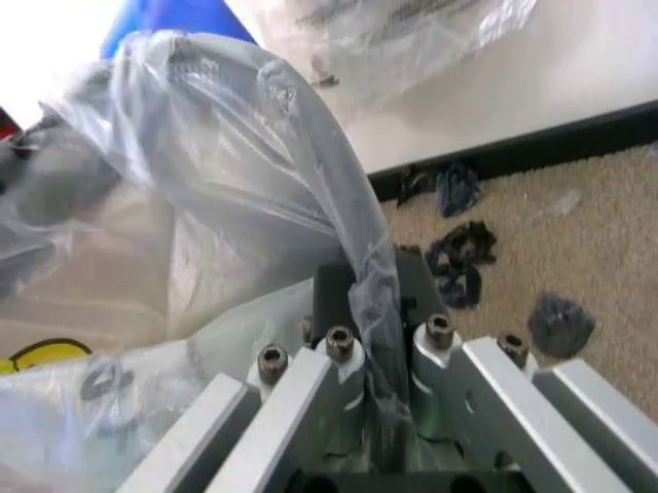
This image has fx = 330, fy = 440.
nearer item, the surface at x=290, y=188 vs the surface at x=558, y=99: the surface at x=290, y=188
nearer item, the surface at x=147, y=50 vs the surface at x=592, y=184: the surface at x=147, y=50
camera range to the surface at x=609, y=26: 37.8cm
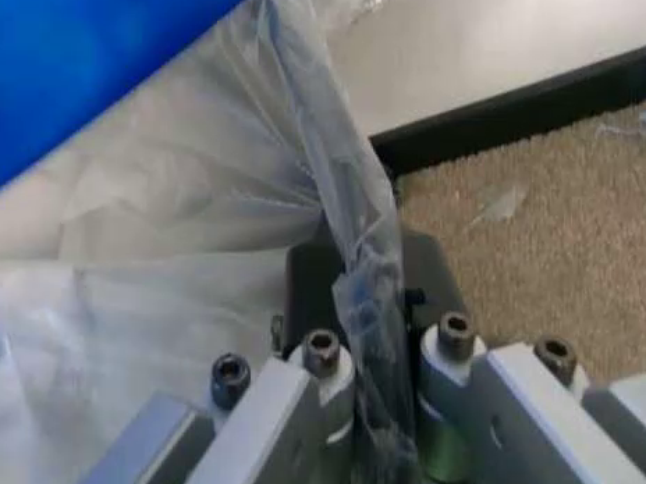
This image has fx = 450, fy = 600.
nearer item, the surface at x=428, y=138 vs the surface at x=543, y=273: the surface at x=543, y=273
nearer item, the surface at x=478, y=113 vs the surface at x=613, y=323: the surface at x=613, y=323
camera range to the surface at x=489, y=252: 44.3cm
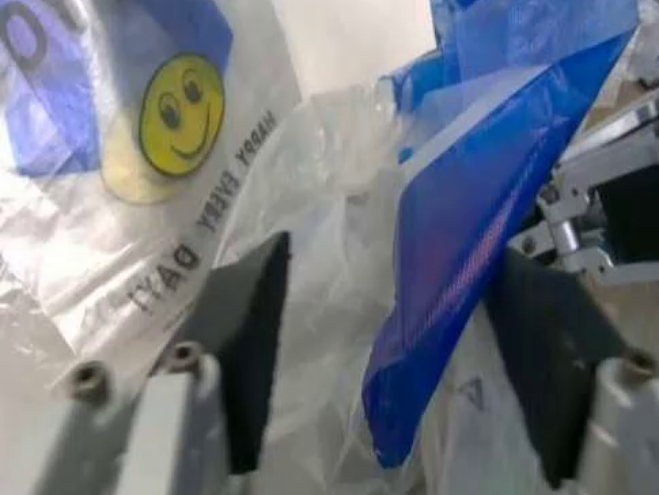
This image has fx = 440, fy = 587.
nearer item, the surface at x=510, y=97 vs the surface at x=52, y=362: the surface at x=510, y=97
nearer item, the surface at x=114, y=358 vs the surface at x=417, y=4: the surface at x=114, y=358
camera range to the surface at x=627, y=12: 11.9cm
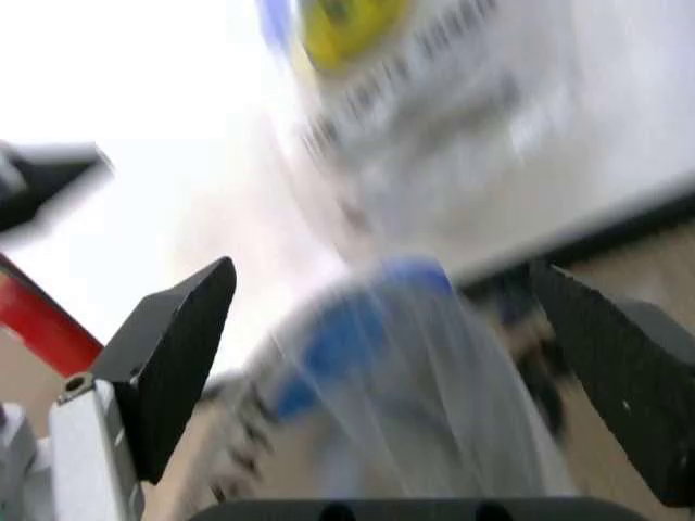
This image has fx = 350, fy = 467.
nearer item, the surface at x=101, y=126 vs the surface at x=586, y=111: the surface at x=586, y=111
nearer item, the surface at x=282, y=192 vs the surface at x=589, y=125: the surface at x=589, y=125
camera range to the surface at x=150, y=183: 53.1cm
